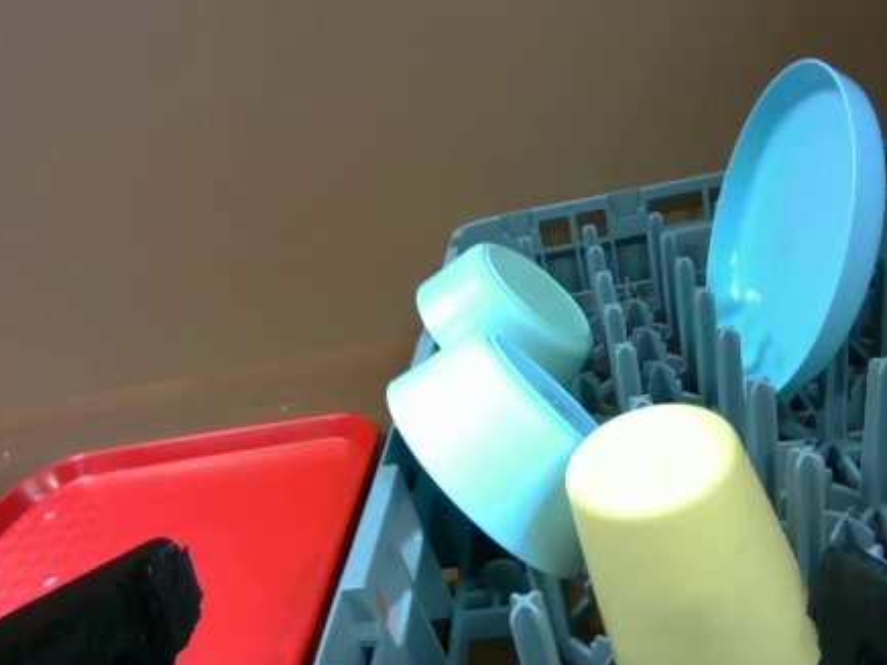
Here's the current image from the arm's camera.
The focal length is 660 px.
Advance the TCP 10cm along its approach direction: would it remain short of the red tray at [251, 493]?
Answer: Yep
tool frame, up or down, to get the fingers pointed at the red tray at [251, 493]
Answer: Down
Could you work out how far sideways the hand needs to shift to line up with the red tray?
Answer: Left: 17.4cm
